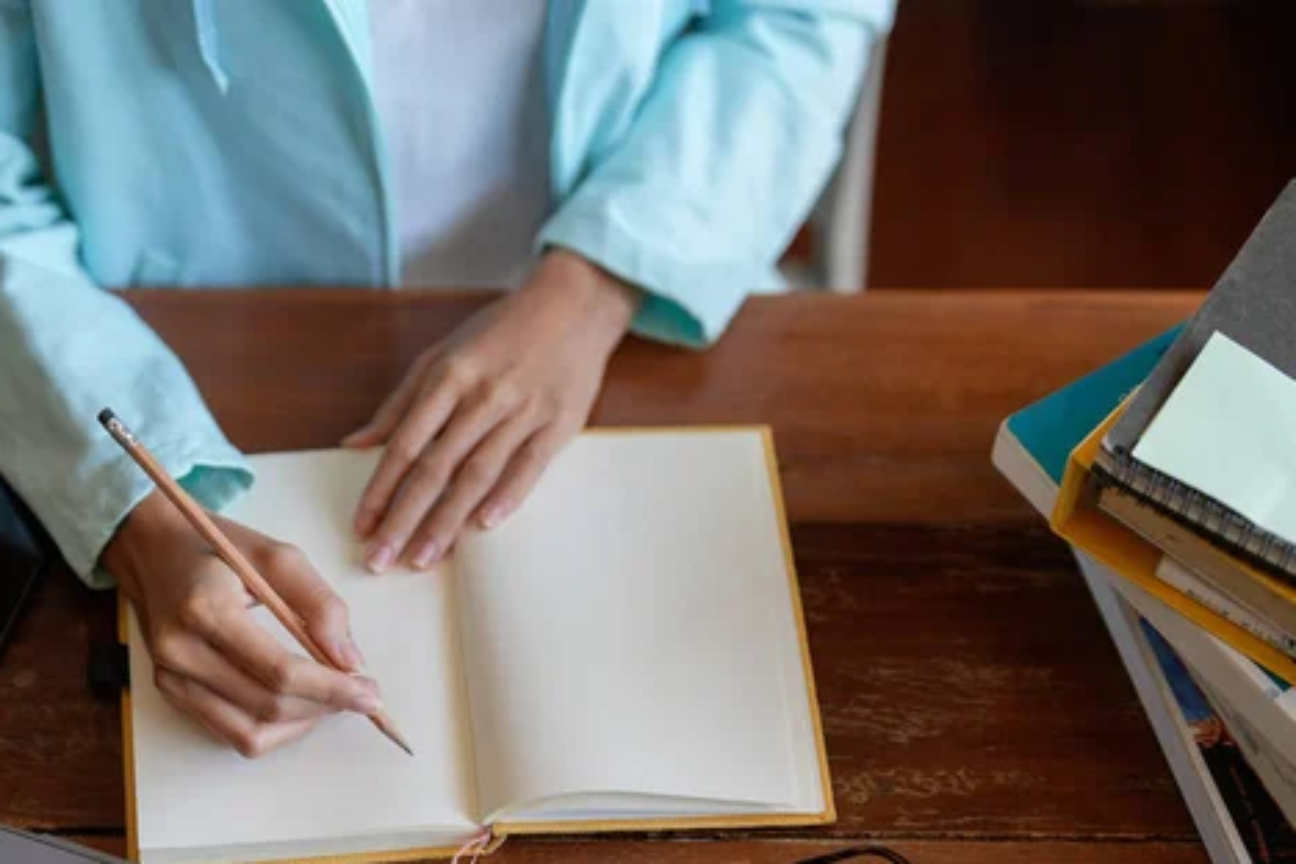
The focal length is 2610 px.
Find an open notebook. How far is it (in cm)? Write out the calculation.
Location: (519, 674)
Opposite edges: (131, 785), (796, 591)
Size in pixels = √((796 − 131)² + (785 − 591)²) = 693 px
True size ≈ 29.5 cm
Distance = focal length × true size / size in pixels = 2610 × 29.5 / 693 = 111.1 cm
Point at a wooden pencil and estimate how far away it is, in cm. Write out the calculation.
Location: (234, 558)
Opposite edges: (101, 414), (411, 754)
Size in pixels = √((411 − 101)² + (754 − 414)²) = 460 px
True size ≈ 18.6 cm
Distance = focal length × true size / size in pixels = 2610 × 18.6 / 460 = 105.5 cm
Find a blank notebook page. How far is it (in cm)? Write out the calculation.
Location: (342, 743)
Opposite edges: (261, 840), (375, 458)
Size in pixels = √((375 − 261)² + (840 − 458)²) = 399 px
True size ≈ 16.8 cm
Distance = focal length × true size / size in pixels = 2610 × 16.8 / 399 = 109.9 cm
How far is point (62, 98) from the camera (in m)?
1.20
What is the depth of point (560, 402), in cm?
118.8
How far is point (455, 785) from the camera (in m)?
1.09
